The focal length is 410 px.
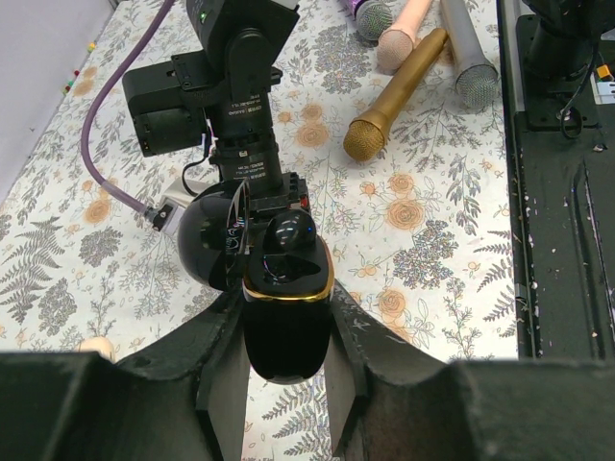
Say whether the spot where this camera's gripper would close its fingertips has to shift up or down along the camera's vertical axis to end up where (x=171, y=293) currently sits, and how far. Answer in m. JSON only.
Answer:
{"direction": "down", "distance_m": 0.053}

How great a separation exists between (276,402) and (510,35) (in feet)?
1.836

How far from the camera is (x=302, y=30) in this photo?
2.194 feet

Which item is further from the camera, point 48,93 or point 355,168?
point 48,93

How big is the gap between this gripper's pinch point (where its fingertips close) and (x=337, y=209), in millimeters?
344

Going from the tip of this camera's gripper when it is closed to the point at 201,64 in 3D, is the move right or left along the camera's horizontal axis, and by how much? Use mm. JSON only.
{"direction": "left", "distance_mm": 78}

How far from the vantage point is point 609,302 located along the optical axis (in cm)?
38.0

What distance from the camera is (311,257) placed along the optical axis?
0.110 metres

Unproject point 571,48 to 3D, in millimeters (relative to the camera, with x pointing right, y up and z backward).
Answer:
(292, 201, -465)

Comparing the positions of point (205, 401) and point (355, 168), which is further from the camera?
point (355, 168)

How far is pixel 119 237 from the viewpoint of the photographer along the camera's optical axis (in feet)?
1.748

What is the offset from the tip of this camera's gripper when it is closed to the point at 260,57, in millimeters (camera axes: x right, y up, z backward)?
(-26, 146, -150)

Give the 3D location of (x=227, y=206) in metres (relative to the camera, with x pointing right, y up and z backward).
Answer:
(-0.021, 0.006, -0.106)

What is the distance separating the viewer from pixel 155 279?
48.9 centimetres

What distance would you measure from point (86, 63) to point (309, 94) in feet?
1.503

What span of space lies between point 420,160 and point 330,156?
0.365 ft

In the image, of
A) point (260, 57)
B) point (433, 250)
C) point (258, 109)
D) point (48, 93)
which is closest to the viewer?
point (260, 57)

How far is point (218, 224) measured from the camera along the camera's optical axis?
0.100 metres

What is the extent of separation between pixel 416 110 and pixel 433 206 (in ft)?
0.481

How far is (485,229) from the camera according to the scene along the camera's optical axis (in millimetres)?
440

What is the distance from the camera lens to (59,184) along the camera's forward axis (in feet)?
1.990

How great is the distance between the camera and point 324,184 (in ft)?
1.670

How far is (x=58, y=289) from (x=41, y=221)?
127 millimetres

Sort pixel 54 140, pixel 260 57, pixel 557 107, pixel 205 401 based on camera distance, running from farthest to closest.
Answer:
pixel 54 140 → pixel 557 107 → pixel 260 57 → pixel 205 401

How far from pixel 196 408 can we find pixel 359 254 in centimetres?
40.1

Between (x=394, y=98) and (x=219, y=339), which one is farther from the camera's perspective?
(x=394, y=98)

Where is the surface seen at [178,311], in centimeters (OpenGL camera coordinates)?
(-14.7, -9.2, -46.2)
